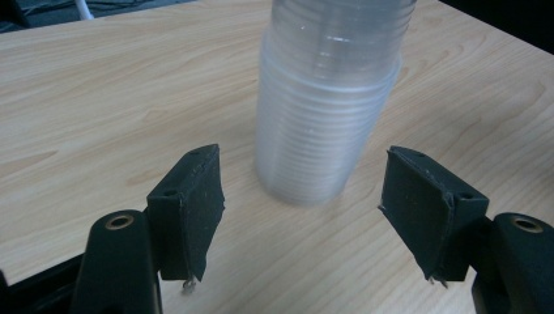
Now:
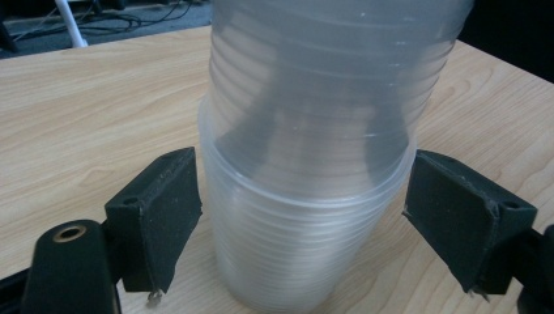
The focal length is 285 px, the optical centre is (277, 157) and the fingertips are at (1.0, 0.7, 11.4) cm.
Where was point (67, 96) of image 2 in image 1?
[117, 54]
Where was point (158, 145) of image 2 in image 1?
[200, 93]
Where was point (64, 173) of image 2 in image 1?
[129, 111]
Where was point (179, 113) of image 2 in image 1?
[213, 68]
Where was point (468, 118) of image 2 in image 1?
[458, 76]
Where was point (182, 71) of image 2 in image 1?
[210, 35]
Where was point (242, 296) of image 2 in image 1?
[276, 193]
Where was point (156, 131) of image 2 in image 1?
[196, 82]
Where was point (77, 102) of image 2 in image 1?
[127, 59]
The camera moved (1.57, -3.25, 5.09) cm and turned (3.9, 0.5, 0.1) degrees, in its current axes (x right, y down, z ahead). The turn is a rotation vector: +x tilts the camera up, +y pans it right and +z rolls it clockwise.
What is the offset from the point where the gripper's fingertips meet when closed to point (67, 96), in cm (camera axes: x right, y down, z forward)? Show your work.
Same point in image 1: (117, 54)
Lens distortion: small
Corrected for the turn = (117, 54) rotated by (-3.9, -0.5, -0.1) degrees = (117, 75)
Disparity in x = 117 - 67 = 50 px
Pixels from centre = 117 - 277 = -160 px
Depth = (focal length × move right - pixels from centre × move ahead) / disparity = (285 × 1.57 - (-160) × 5.09) / 50 = (447.45 - (-814.4)) / 50 = 1261.85 / 50 = 25.2 cm
Right of the camera ≈ -18.8 cm
Down from the camera ≈ -5.5 cm
From the fingertips = (right, down, depth) - fingertips = (-18.8, -5.5, 25.2) - (1.0, 0.7, 11.4) = (-19.8, -6.2, 13.8) cm
If I closed now, would that point be between the fingertips? no
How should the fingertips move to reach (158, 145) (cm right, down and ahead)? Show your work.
Same point in image 1: (200, 93)
Lens distortion: small
Corrected for the turn = (200, 93) rotated by (-3.9, -0.5, -0.1) degrees = (198, 113)
Disparity in x = 198 - 158 = 40 px
Pixels from centre = 198 - 277 = -79 px
Depth = (focal length × move right - pixels from centre × move ahead) / disparity = (285 × 1.57 - (-79) × 5.09) / 40 = (447.45 - (-402.11)) / 40 = 849.56 / 40 = 21.2 cm
Right of the camera = (x - centre x) × depth / focal length = (158 - 277) × 21.2 / 285 = -8.9 cm
Down from the camera = (y - centre y) × depth / focal length = (145 - 157) × 21.2 / 285 = -0.9 cm
From the fingertips = (right, down, depth) - fingertips = (-8.9, -0.9, 21.2) - (1.0, 0.7, 11.4) = (-9.9, -1.6, 9.8) cm
If I closed now, would that point be between the fingertips? no
